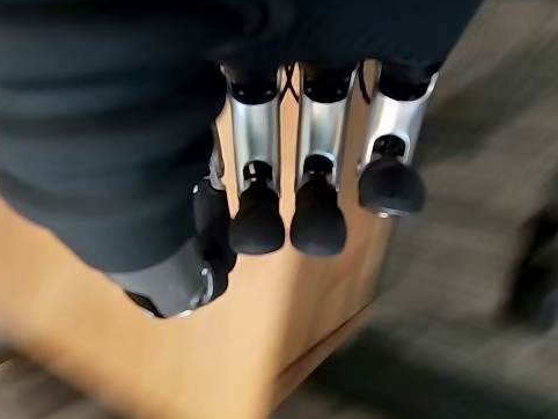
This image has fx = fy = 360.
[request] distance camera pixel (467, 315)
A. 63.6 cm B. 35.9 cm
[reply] A
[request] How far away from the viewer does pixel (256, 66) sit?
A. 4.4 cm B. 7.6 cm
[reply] B
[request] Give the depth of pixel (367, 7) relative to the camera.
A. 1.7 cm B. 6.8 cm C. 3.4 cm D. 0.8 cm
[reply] B
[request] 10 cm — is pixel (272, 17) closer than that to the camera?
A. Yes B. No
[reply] A
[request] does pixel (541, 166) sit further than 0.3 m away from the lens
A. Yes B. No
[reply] A
